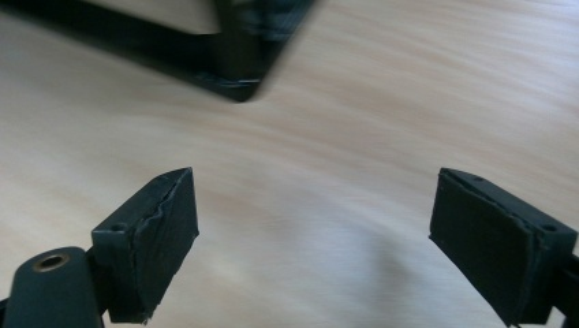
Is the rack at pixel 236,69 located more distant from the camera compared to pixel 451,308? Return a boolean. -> true
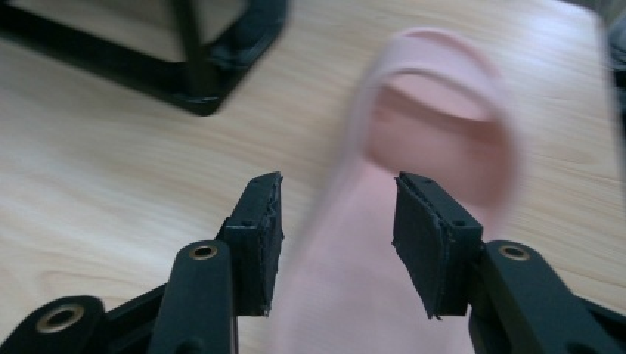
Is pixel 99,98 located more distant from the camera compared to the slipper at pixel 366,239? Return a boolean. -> true
